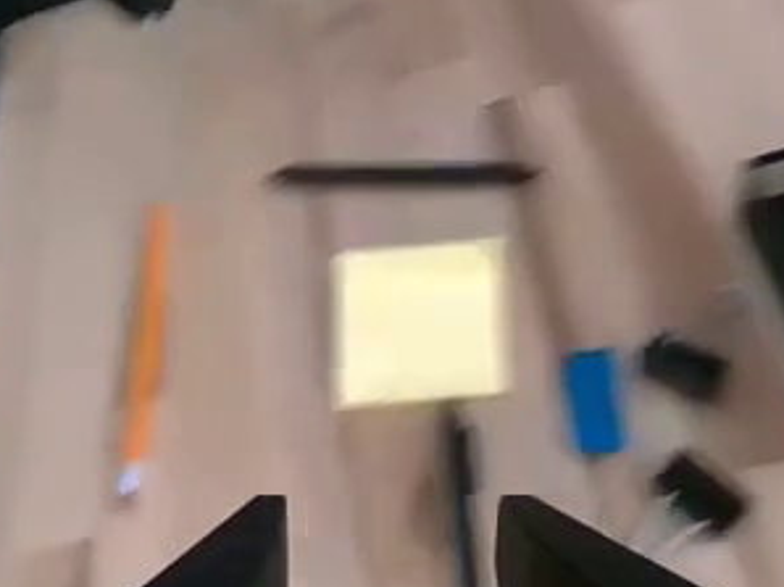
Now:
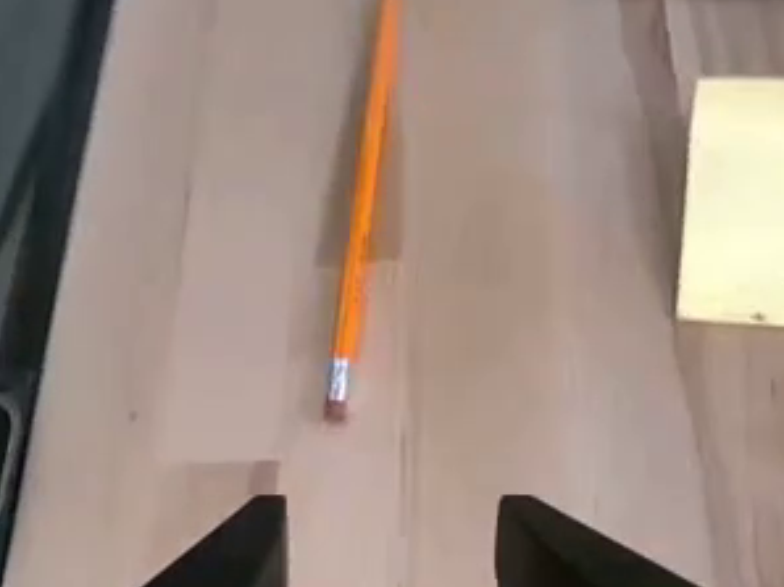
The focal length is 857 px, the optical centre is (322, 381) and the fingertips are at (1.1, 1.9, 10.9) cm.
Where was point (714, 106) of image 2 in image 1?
[349, 270]
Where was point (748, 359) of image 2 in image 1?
[376, 430]
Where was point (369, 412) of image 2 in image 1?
[151, 499]
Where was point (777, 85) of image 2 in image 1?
[386, 252]
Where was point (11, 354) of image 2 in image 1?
out of view
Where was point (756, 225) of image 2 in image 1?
[378, 342]
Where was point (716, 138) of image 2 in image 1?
[350, 290]
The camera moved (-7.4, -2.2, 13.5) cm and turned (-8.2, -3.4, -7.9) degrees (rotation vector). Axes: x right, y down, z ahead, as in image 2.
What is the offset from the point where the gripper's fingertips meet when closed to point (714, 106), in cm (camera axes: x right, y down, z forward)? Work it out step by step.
In image 1: (349, 270)
Lens distortion: small
Corrected for the turn = (349, 270) rotated by (8.2, 3.4, 7.9) degrees = (426, 150)
Parallax in x = 426 − 714 = -288 px
Pixels from centre = 426 − 322 = 104 px
Depth = (focal length × move right − pixels from centre × move ahead) / parallax = (857 × (-7.4) − 104 × 13.5) / (-288) = (-6341.8 − 1404) / (-288) = -7745.8 / (-288) = 26.9 cm
Right of the camera = (x − centre x) × depth / focal length = (714 − 322) × 26.9 / 857 = 12.3 cm
Down from the camera = (y − centre y) × depth / focal length = (106 − 381) × 26.9 / 857 = -8.6 cm
From the fingertips = (right, down, depth) − fingertips = (12.3, -8.6, 26.9) − (1.1, 1.9, 10.9) = (11.2, -10.5, 16.0) cm
If I closed now, would that point be between the fingertips? no
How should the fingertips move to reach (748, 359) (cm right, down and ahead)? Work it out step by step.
In image 1: (376, 430)
Lens distortion: small
Corrected for the turn = (376, 430) rotated by (8.2, 3.4, 7.9) degrees = (429, 318)
Parallax in x = 429 − 748 = -319 px
Pixels from centre = 429 − 322 = 107 px
Depth = (focal length × move right − pixels from centre × move ahead) / parallax = (857 × (-7.4) − 107 × 13.5) / (-319) = (-6341.8 − 1444.5) / (-319) = -7786.3 / (-319) = 24.4 cm
Right of the camera = (x − centre x) × depth / focal length = (748 − 322) × 24.4 / 857 = 12.1 cm
Down from the camera = (y − centre y) × depth / focal length = (359 − 381) × 24.4 / 857 = -0.6 cm
From the fingertips = (right, down, depth) − fingertips = (12.1, -0.6, 24.4) − (1.1, 1.9, 10.9) = (11.0, -2.5, 13.5) cm
If I closed now, would that point be between the fingertips? no
